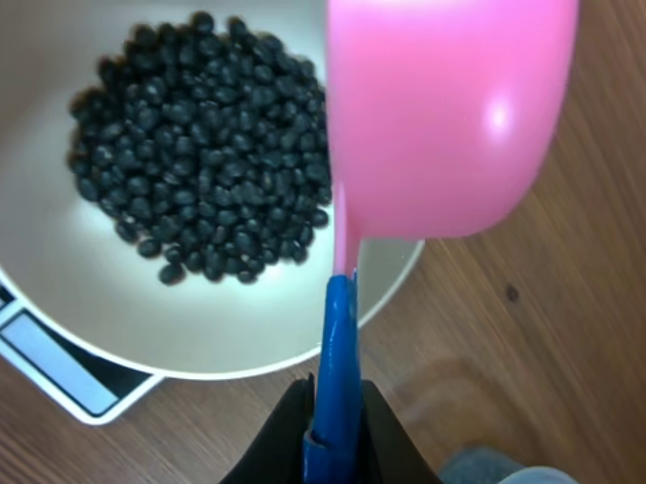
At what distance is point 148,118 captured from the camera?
0.187 metres

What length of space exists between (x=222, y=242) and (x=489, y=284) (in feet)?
0.643

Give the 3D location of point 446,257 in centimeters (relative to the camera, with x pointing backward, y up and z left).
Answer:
(-29.7, -1.1, -8.4)

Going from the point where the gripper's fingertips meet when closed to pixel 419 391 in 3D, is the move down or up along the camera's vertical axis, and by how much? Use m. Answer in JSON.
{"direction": "down", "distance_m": 0.070}

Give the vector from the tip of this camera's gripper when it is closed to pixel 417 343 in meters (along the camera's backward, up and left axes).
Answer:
(-0.204, -0.035, -0.063)

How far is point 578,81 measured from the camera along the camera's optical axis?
310 mm

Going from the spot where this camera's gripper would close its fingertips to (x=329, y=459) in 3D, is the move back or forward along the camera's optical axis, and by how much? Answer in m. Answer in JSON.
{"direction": "back", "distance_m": 0.029}

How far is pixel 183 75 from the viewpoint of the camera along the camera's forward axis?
193 millimetres

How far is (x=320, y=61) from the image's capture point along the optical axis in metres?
0.211

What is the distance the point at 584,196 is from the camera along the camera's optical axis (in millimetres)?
323

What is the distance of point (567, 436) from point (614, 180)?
0.207 metres

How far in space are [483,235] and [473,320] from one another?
6.1cm

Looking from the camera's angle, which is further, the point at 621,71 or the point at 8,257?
the point at 621,71

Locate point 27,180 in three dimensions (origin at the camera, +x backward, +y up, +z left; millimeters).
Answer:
(-166, 23, 111)

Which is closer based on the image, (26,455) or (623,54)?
(26,455)

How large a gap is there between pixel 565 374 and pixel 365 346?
17.4cm

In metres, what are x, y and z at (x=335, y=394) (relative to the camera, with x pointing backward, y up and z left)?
(-0.071, -0.025, -0.002)

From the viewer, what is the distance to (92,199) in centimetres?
19.5

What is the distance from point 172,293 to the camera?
0.204 meters

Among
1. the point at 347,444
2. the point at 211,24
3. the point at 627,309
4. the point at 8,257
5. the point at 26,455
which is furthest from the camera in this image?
the point at 627,309

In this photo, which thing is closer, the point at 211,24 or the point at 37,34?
the point at 37,34

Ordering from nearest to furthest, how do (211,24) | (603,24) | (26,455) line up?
(211,24), (26,455), (603,24)

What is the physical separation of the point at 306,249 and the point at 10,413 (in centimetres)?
18.3

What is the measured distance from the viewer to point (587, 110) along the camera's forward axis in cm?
31.5

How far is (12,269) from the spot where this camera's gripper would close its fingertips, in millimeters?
117

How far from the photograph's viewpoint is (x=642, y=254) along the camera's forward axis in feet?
1.129

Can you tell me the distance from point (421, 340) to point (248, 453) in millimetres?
251
